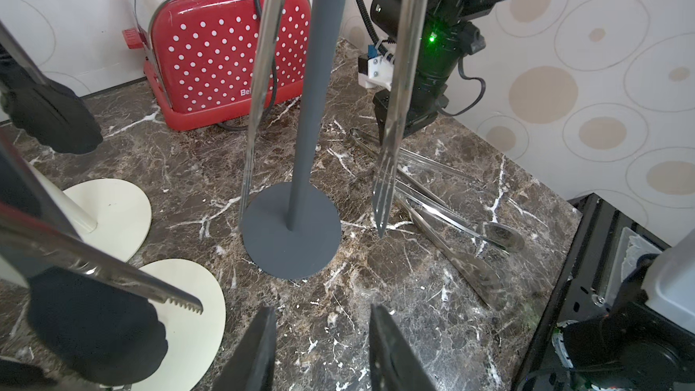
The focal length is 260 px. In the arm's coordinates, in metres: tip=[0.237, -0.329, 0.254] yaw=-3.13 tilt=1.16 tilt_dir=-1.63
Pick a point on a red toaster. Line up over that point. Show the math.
Red toaster: pixel (196, 19)
Spot straight below the gripper: (284, 374)
Offset right in the image ≈ -0.147 m
Offset up in the image ≈ 0.330 m
Image right, in the arm's axes = (cos(yaw), sin(yaw)) = (cos(-3.13), sin(-3.13)) = (-1.000, -0.012)
Image up, in the arm's axes = (-sin(yaw), cos(yaw)) = (0.012, -1.000)
Move = offset right × image right + offset up × image up = -0.147 × (-1.000, -0.012) + 0.330 × (0.012, -1.000) = (0.151, -0.328) m
Goal = tip + move = (0.237, -0.329) + (0.151, -0.328) = (0.388, -0.657) m
Distance to move = √(0.151² + (-0.328)²) = 0.361 m
Lined up before the move (within 0.02 m)? 0.361 ≥ 0.02, so no
